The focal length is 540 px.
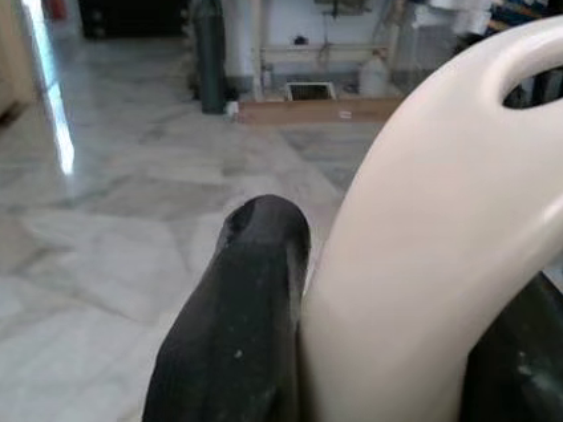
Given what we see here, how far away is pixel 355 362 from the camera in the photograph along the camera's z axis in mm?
61

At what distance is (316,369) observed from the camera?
0.213ft

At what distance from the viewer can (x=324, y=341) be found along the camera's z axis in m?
0.064

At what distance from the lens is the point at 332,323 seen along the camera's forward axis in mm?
63

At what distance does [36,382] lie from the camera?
1.072 metres

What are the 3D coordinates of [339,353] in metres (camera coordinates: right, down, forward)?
(0.007, 0.017, 0.062)

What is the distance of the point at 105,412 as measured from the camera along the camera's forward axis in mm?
1005

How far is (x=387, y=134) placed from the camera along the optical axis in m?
0.068

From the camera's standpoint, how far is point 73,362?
1120 mm

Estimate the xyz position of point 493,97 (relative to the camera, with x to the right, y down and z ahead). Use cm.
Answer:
(2.6, -1.4, 6.6)

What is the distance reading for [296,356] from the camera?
67mm

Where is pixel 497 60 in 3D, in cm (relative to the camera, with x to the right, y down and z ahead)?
(2.7, -1.9, 6.7)
